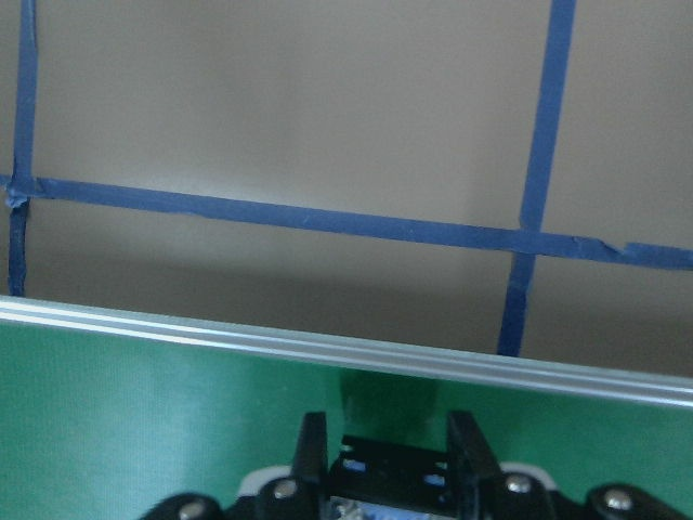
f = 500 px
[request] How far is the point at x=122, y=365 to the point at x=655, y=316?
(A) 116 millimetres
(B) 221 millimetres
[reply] (B) 221 millimetres
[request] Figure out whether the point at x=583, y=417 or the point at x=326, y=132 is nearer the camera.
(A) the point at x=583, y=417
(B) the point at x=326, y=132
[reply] (A) the point at x=583, y=417
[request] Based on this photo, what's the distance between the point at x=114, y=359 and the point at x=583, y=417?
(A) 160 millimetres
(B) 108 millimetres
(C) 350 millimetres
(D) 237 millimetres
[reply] (A) 160 millimetres
